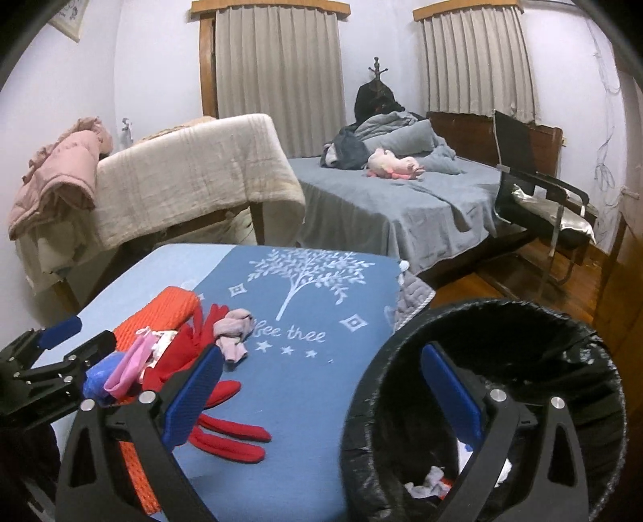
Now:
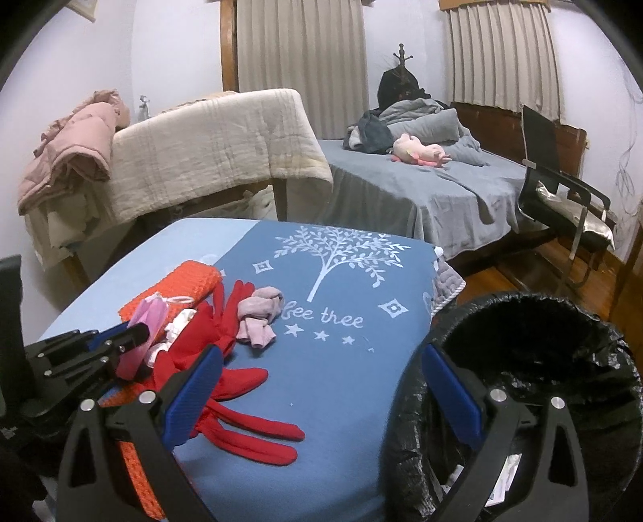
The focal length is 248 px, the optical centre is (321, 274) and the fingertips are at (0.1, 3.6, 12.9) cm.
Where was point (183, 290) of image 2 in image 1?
[165, 314]
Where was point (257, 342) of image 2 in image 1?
[230, 358]
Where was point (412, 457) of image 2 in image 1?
[363, 455]
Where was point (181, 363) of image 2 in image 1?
[166, 378]
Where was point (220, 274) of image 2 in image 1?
[199, 298]
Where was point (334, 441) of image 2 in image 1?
[297, 442]
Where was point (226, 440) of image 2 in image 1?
[205, 442]
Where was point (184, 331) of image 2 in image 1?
[168, 350]
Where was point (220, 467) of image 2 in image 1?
[201, 466]
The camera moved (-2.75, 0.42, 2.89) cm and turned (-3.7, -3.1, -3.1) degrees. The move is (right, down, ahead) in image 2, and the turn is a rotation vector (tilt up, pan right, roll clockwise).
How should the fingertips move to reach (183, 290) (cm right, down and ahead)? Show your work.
Same point in image 1: (165, 314)
Lens distortion: too large to triangulate
Estimated depth ≈ 28.1 cm
Right of the camera ≈ -17.8 cm
Down from the camera ≈ 2.2 cm
From the fingertips = (right, down, depth) − fingertips = (-17.8, 2.2, 28.1) − (0.1, 3.6, 12.9) = (-17.9, -1.4, 15.2) cm
Would closing now pinch that exact spot? no
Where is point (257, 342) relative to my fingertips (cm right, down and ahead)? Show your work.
Same point in image 1: (230, 358)
Lens distortion: too large to triangulate
Estimated depth ≈ 20.9 cm
Right of the camera ≈ -5.7 cm
Down from the camera ≈ 6.1 cm
From the fingertips = (right, down, depth) − fingertips = (-5.7, 6.1, 20.9) − (0.1, 3.6, 12.9) = (-5.8, 2.5, 8.0) cm
Would closing now pinch that exact spot? no
